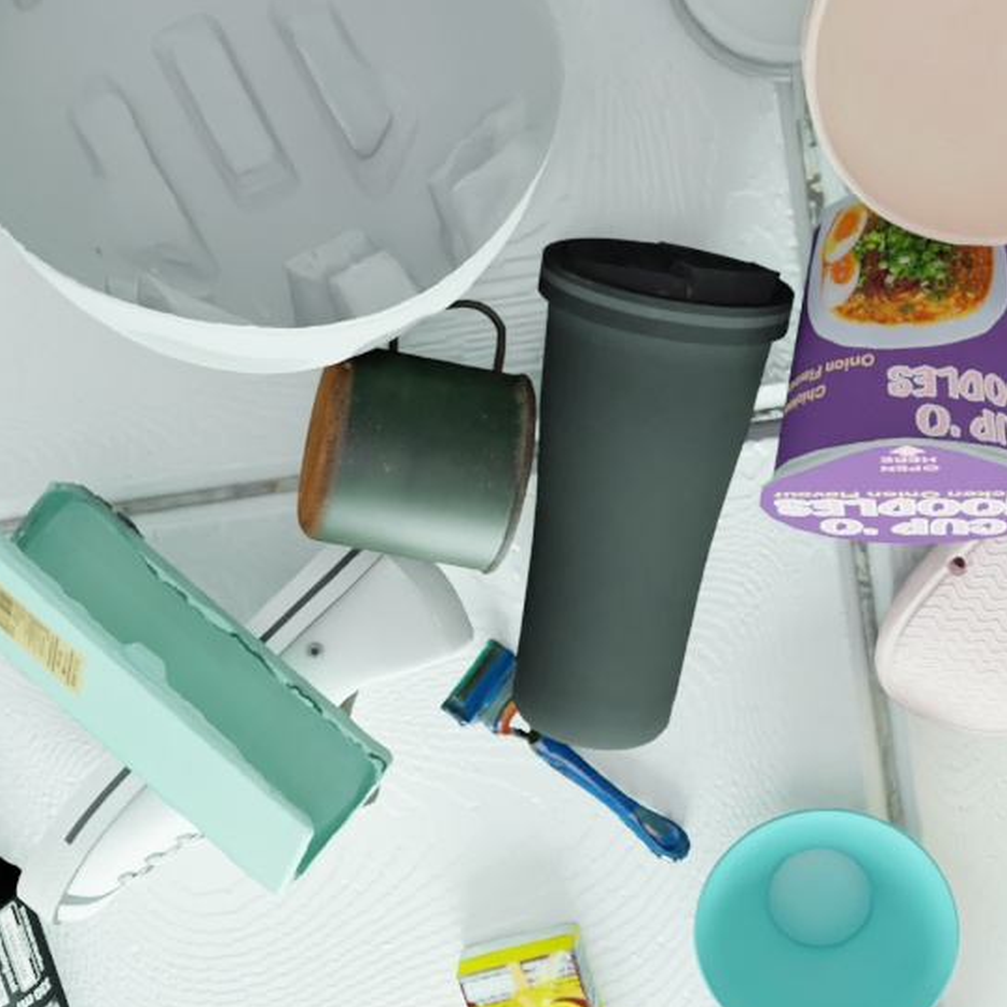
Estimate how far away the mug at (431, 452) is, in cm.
70.2
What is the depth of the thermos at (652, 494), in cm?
73.6
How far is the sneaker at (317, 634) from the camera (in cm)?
77.1
